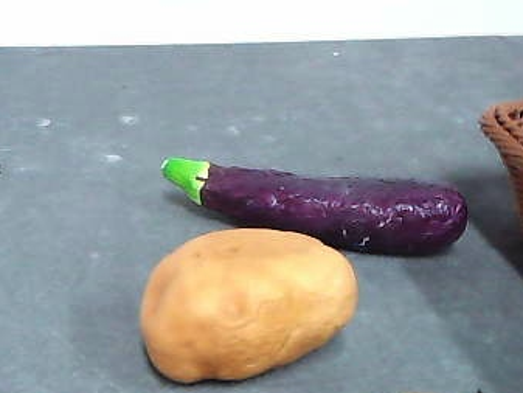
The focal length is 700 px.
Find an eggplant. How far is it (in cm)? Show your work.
Location: (373, 215)
Edges: (190, 197), (466, 223)
Span in pixels = sqrt((466 - 190)^2 + (223 - 197)^2) = 277 px
Actual span ≈ 15.4 cm
Depth = focal length * actual span / span in pixels = 700 * 15.4 / 277 = 38.9 cm
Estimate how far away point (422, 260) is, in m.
0.394
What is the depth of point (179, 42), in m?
0.731
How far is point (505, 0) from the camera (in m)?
0.761
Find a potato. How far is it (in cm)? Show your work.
Location: (244, 300)
Edges: (140, 322), (356, 279)
Span in pixels = sqrt((356 - 140)^2 + (322 - 279)^2) = 220 px
Actual span ≈ 9.2 cm
Depth = focal length * actual span / span in pixels = 700 * 9.2 / 220 = 29.3 cm
